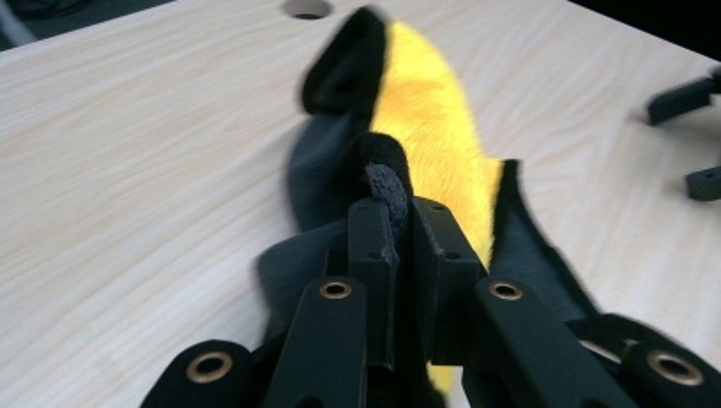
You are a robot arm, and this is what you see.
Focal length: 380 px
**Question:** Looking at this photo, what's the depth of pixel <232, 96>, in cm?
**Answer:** 28.2 cm

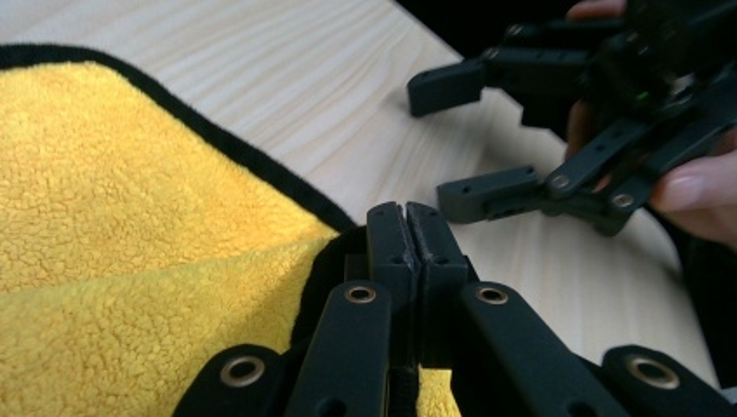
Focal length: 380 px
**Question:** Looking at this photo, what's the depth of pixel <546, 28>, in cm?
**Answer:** 19.3 cm

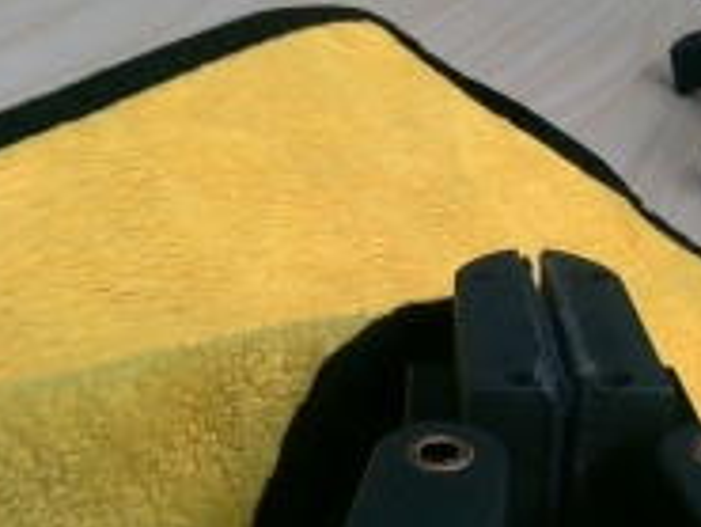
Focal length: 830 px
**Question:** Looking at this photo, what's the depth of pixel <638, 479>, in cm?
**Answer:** 7.4 cm

